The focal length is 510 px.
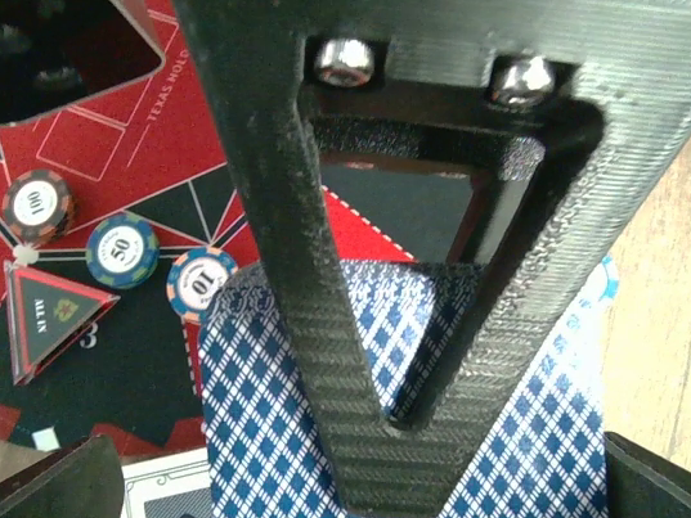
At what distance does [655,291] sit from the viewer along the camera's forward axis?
0.258 meters

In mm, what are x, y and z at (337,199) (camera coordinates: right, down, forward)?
(-4, -33, 281)

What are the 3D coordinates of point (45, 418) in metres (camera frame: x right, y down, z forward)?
(-0.163, 0.087, 0.267)

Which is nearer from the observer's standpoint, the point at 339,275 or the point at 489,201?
the point at 339,275

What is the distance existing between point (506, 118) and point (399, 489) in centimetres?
5.6

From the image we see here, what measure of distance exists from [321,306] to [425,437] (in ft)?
0.082

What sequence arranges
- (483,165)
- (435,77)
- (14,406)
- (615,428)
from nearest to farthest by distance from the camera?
(435,77) → (483,165) → (615,428) → (14,406)

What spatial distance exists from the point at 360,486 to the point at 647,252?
0.247 m

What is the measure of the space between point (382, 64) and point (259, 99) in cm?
1.5

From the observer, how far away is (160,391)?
26.5 cm

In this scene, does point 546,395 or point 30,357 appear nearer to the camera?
point 546,395

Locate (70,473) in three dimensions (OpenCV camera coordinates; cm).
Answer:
(-4.3, 3.4, 7.7)

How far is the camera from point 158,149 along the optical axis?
29.8 centimetres

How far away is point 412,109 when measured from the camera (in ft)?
0.224

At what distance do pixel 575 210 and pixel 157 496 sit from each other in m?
0.243

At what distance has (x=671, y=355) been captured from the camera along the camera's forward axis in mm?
250

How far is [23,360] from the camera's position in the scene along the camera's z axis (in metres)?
0.270

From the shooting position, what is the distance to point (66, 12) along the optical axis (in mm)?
92

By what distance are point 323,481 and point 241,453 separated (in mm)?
14

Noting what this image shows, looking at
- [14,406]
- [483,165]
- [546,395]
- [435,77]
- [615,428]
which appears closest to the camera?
[435,77]

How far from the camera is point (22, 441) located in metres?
0.265

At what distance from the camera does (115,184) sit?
29.5cm

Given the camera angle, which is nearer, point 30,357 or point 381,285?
point 381,285
